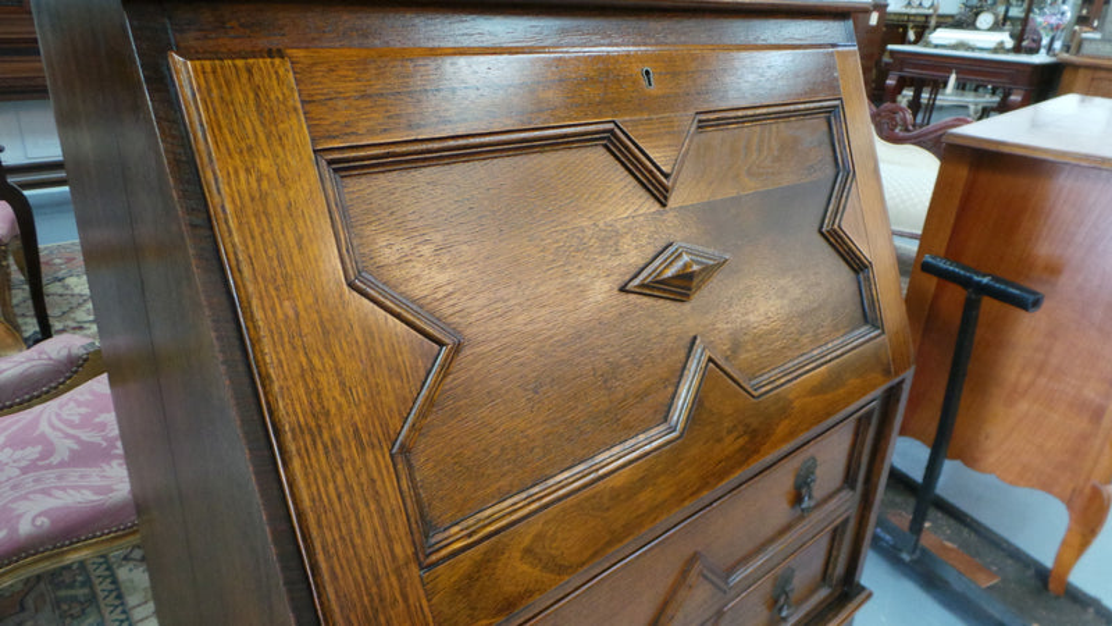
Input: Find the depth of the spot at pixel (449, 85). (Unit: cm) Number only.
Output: 74.2
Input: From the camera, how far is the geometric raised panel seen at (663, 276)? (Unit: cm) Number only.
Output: 85.6
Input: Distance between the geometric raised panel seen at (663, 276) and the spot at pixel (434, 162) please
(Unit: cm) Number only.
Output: 28.0
